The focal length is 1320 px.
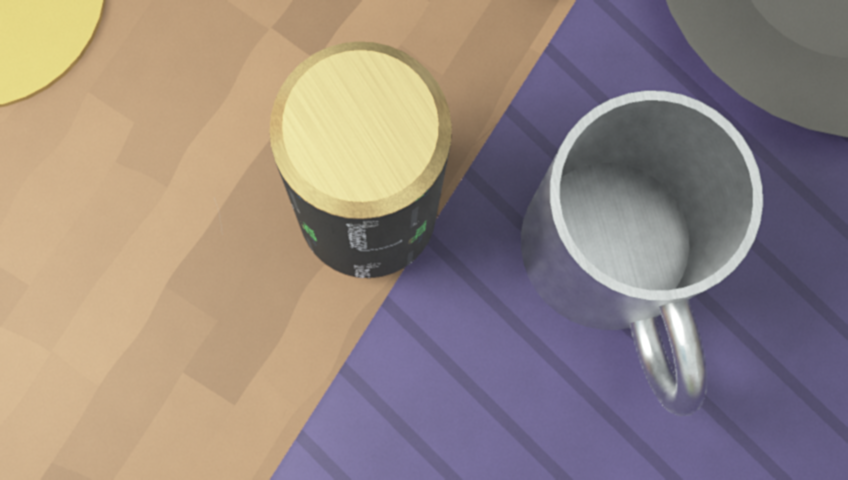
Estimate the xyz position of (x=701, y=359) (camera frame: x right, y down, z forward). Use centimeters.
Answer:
(9.0, 3.9, 42.5)

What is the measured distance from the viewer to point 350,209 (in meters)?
0.38

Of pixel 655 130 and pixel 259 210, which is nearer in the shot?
pixel 655 130

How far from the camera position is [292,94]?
381 mm

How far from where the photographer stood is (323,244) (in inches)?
17.69

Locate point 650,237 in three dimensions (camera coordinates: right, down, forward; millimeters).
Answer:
(88, -1, 510)

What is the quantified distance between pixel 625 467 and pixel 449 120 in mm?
180

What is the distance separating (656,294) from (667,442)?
0.11 m

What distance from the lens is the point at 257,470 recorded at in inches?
19.46

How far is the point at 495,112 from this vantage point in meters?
0.52

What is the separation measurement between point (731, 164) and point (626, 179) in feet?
0.26

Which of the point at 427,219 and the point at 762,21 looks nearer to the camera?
the point at 427,219

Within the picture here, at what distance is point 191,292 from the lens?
505 millimetres

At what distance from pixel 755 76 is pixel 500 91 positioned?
0.10 m

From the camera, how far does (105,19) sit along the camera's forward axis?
0.52m

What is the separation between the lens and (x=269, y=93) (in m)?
0.52
